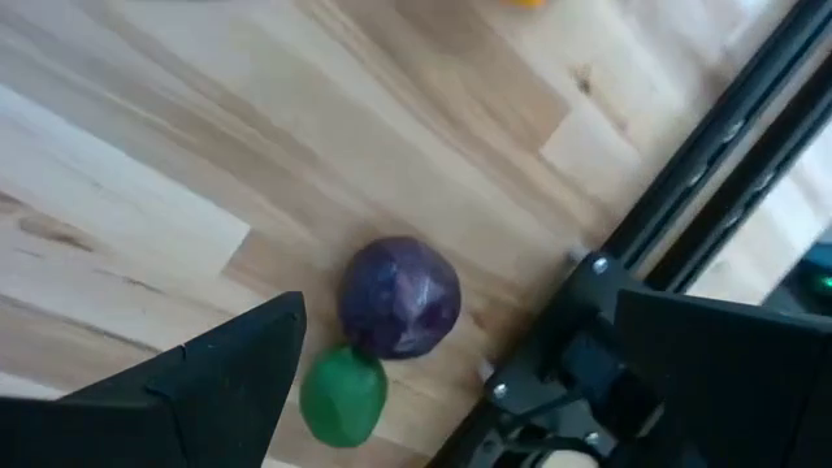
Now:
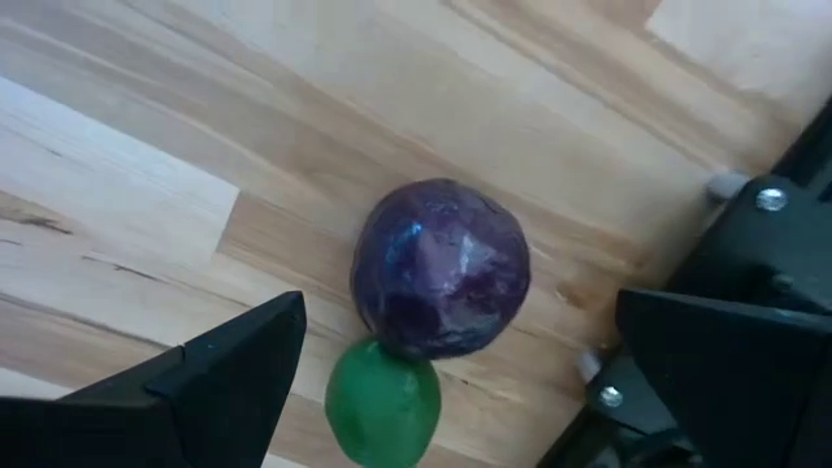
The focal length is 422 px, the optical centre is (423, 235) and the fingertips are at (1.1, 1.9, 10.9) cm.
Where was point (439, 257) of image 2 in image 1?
[411, 290]
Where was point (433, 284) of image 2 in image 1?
[406, 307]
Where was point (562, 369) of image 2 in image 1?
[466, 372]
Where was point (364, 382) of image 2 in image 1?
[339, 378]
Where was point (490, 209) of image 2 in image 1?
[441, 260]
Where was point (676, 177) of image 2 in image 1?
[549, 245]
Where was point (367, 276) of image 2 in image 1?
[351, 300]
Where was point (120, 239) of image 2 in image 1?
[135, 257]
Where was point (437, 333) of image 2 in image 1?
[400, 342]
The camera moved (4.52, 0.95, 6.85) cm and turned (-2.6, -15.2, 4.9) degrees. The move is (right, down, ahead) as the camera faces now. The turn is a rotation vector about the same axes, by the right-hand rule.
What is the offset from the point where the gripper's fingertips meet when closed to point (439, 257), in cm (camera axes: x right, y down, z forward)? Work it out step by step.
Same point in image 1: (411, 290)
Lens distortion: small
Corrected for the turn = (411, 290) rotated by (2.6, 15.2, -4.9) degrees = (529, 268)
Parallax in x = 529 − 439 = 90 px
Pixels from centre = 529 − 423 = 106 px
Depth = (focal length × move right − pixels from centre × move ahead) ÷ parallax = (422 × 4.52 − 106 × 6.85) ÷ 90 = (1907.44 − 726.1) ÷ 90 = 1181.34 ÷ 90 = 13.1 cm
Right of the camera = (x − centre x) × depth ÷ focal length = (439 − 423) × 13.1 ÷ 422 = 0.5 cm
Down from the camera = (y − centre y) × depth ÷ focal length = (257 − 235) × 13.1 ÷ 422 = 0.7 cm
From the fingertips = (right, down, depth) − fingertips = (0.5, 0.7, 13.1) − (1.1, 1.9, 10.9) = (-0.6, -1.2, 2.2) cm
If I closed now, would that point be between the fingertips? no
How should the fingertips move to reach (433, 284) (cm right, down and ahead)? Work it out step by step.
Same point in image 1: (406, 307)
Lens distortion: small
Corrected for the turn = (406, 307) rotated by (2.6, 15.2, -4.9) degrees = (525, 285)
Parallax in x = 525 − 433 = 92 px
Pixels from centre = 525 − 423 = 102 px
Depth = (focal length × move right − pixels from centre × move ahead) ÷ parallax = (422 × 4.52 − 102 × 6.85) ÷ 92 = (1907.44 − 698.7) ÷ 92 = 1208.74 ÷ 92 = 13.1 cm
Right of the camera = (x − centre x) × depth ÷ focal length = (433 − 423) × 13.1 ÷ 422 = 0.3 cm
Down from the camera = (y − centre y) × depth ÷ focal length = (284 − 235) × 13.1 ÷ 422 = 1.5 cm
From the fingertips = (right, down, depth) − fingertips = (0.3, 1.5, 13.1) − (1.1, 1.9, 10.9) = (-0.8, -0.4, 2.2) cm
If I closed now, would that point be between the fingertips? no
